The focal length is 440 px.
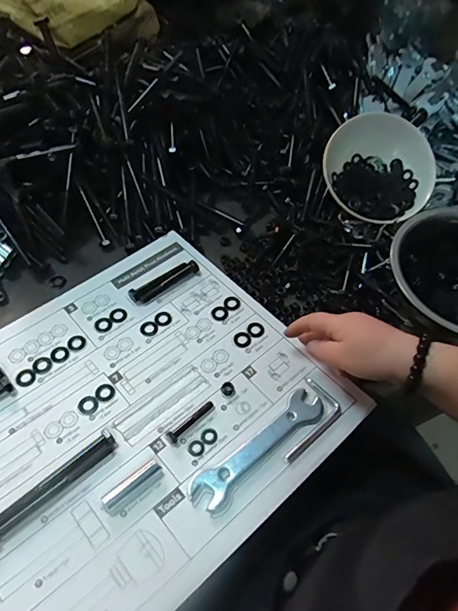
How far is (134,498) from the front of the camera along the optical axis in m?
0.391

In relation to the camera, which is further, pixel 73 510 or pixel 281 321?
pixel 281 321

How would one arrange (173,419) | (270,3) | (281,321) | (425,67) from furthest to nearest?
1. (270,3)
2. (425,67)
3. (281,321)
4. (173,419)

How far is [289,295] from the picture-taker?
1.769 feet

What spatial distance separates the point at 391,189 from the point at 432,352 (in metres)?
0.268

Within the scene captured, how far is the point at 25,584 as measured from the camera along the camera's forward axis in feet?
1.143

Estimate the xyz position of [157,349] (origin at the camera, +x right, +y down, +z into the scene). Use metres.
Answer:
(-0.079, 0.048, 0.487)

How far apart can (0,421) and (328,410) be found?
1.058 feet

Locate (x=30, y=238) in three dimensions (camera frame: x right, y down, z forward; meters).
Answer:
(-0.245, -0.082, 0.557)

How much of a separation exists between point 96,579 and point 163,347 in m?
0.224

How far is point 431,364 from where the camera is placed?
0.367 meters

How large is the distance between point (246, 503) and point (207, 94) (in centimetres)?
53.0

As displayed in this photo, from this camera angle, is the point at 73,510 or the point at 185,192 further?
the point at 185,192

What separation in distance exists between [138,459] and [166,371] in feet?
0.315

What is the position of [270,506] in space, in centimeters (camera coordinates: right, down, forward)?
(3.7, 18.0, 39.0)

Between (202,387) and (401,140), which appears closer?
(202,387)

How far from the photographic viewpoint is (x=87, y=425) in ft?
1.419

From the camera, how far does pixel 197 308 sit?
1.708 ft

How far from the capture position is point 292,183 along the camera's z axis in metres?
0.580

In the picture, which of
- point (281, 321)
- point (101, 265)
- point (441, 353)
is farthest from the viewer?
point (101, 265)

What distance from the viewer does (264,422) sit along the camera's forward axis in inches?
16.96

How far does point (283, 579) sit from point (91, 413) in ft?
0.774

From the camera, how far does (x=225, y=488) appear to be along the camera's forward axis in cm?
39.4
